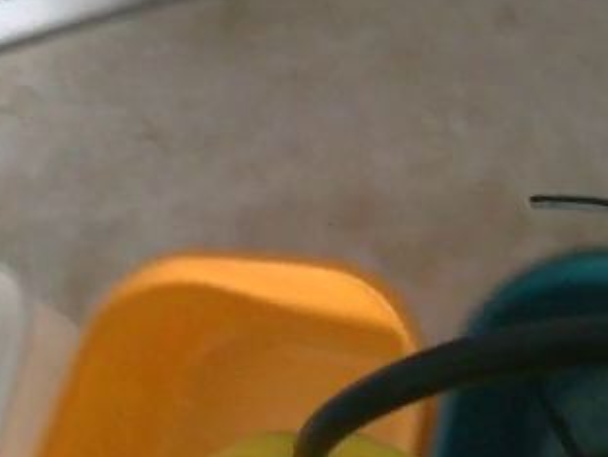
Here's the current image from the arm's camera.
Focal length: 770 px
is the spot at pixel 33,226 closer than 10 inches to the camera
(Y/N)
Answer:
N
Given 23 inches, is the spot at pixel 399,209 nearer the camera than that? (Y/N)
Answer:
Y
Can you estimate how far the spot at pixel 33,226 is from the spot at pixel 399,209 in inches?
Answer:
Straight line: 10.0 inches.
